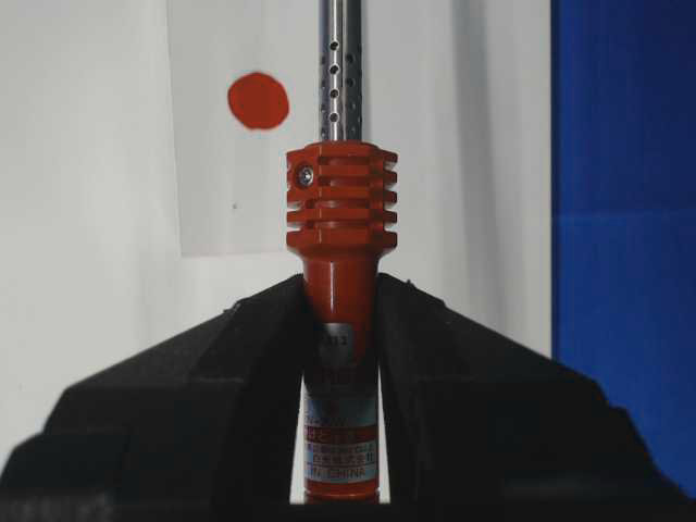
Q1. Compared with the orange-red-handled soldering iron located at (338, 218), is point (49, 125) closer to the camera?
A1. No

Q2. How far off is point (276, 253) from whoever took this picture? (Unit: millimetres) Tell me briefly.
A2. The distance from the camera to point (276, 253) is 253 mm.

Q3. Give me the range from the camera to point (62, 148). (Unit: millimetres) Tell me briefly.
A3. The estimated depth of point (62, 148) from the camera is 234 mm.

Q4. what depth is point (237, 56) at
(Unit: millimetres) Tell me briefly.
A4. From the lens, point (237, 56) is about 240 mm away.

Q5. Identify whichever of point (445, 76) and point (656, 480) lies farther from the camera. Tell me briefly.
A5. Seen from the camera, of point (445, 76) and point (656, 480) the further one is point (445, 76).

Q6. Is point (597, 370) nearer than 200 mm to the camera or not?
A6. No

